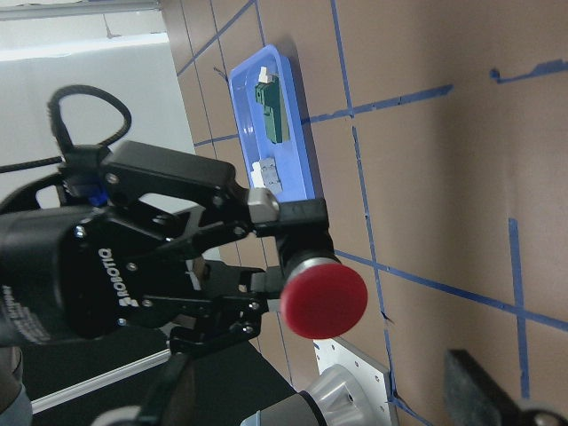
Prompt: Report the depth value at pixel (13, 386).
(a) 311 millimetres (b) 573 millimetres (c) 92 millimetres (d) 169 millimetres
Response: a

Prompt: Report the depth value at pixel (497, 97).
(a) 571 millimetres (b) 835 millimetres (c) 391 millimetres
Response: c

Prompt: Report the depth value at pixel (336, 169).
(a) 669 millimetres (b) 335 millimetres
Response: a

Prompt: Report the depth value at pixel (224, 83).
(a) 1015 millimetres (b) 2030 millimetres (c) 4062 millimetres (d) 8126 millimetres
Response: a

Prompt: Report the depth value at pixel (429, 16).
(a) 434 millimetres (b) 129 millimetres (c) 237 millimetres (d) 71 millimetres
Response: a

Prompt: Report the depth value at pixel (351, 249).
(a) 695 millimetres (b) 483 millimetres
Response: a

